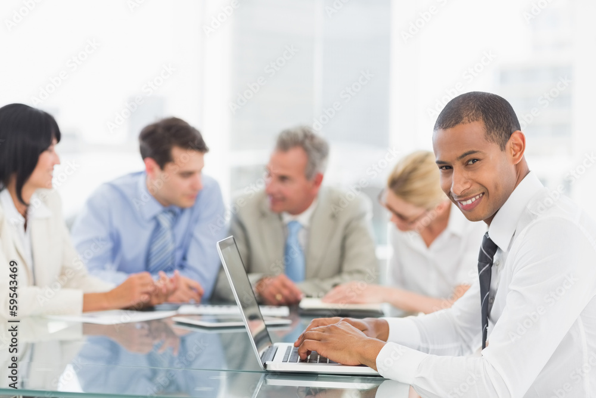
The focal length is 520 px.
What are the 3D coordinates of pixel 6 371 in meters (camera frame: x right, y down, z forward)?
(-0.70, 0.41, 1.25)

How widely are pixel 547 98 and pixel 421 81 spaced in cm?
93

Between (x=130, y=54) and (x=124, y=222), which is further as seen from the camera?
(x=130, y=54)

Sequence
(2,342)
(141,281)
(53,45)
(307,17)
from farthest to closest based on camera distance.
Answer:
(307,17) → (53,45) → (141,281) → (2,342)

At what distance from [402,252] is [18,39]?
2.82 metres

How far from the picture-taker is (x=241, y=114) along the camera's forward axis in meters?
4.32

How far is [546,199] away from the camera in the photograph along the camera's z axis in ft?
3.94

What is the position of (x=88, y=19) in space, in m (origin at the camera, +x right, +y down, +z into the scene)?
(-1.53, -1.30, 3.77)

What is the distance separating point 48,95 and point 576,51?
3505mm

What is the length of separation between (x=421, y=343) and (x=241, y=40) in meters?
3.43

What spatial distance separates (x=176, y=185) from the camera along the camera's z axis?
2592 millimetres

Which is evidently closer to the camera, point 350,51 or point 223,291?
point 223,291

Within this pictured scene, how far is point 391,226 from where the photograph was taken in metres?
2.66

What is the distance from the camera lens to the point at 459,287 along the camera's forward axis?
86.0 inches

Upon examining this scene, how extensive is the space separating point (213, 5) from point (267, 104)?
3.09 ft

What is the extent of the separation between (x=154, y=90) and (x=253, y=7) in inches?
42.1

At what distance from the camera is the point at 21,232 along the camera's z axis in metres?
1.97

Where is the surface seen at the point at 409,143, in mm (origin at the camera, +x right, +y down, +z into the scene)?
(887, -442, 4129)

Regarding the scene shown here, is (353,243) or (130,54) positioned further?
(130,54)

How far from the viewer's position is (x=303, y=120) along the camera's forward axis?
13.7ft

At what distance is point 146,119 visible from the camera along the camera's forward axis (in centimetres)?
415

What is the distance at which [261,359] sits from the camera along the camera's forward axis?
1285mm

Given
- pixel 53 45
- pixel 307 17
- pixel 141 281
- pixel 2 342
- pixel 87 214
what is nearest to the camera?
pixel 2 342
